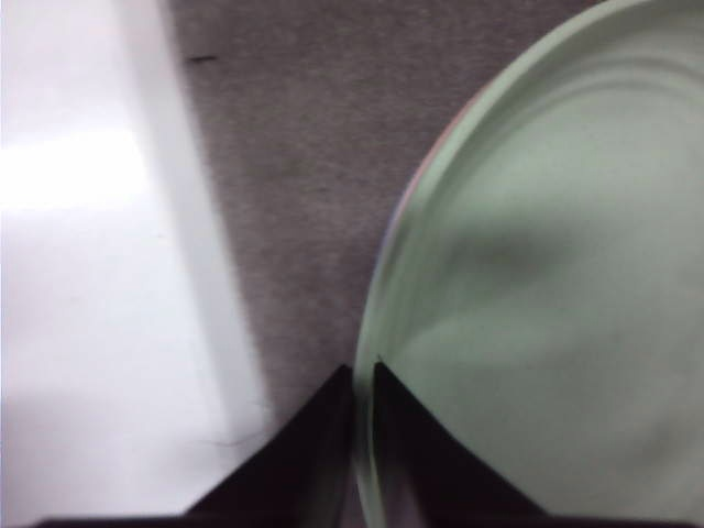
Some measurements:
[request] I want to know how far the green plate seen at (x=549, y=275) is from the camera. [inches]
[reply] 6.7 inches
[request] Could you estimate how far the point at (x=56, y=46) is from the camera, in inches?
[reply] 6.3 inches
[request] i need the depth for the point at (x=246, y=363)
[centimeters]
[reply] 17.7 centimeters
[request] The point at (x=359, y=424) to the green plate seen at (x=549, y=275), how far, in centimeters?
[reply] 9.3 centimeters
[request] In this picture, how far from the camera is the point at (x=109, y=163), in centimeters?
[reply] 16.5 centimeters
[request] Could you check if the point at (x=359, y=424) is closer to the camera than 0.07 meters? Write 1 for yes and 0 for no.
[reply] 0
